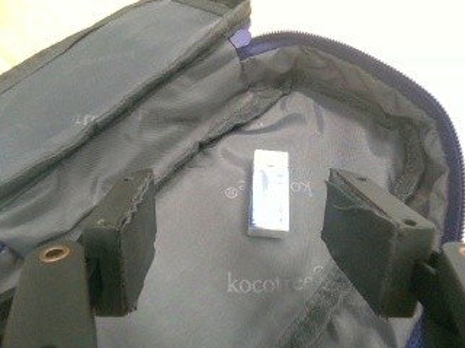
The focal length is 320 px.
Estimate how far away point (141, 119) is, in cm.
16.1
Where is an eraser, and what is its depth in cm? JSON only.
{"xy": [268, 225], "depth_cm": 14.1}
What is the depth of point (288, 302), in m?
0.130
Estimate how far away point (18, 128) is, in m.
0.157
